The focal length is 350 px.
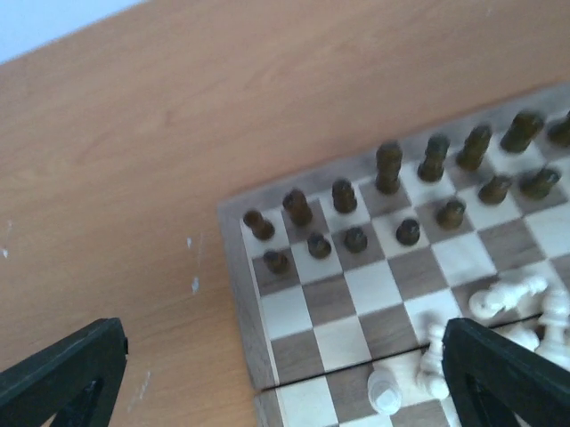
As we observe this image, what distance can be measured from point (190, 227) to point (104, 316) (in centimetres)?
10.6

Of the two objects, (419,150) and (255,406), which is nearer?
(255,406)

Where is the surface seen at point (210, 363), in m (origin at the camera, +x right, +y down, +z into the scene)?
(-0.055, 0.114, 0.266)

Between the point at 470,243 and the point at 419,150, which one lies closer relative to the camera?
the point at 470,243

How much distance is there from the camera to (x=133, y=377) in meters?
0.277

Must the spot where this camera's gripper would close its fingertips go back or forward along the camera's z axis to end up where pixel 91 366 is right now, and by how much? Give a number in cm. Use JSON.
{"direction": "back", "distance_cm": 2.0}

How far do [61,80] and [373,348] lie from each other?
46.0 cm

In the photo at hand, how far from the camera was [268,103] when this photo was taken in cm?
33.7

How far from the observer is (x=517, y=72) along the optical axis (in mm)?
287

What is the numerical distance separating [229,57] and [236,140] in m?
0.106

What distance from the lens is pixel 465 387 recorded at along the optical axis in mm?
81

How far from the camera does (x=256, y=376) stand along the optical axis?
23.1 centimetres

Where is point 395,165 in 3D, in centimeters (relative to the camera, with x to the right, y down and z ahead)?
(7.2, -3.2, 21.9)

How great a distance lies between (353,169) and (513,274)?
0.126 meters

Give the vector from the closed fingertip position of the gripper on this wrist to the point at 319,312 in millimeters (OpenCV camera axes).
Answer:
(25, 32, 140)

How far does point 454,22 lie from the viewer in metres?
0.318

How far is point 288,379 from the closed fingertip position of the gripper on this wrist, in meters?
0.149

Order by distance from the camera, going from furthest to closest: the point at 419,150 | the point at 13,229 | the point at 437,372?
the point at 13,229 → the point at 419,150 → the point at 437,372

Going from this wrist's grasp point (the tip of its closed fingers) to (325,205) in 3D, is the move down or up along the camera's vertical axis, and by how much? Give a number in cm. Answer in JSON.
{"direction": "up", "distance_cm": 4.1}

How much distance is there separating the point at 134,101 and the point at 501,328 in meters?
0.392

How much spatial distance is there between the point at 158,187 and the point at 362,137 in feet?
0.638

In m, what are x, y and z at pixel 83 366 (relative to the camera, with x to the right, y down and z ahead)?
(-0.042, 0.032, 0.073)

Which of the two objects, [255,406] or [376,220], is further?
[376,220]

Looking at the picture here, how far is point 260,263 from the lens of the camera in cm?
25.8

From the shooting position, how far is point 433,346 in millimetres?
202

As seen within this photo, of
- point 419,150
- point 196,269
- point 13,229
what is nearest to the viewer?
point 419,150

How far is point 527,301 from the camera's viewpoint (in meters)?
0.208
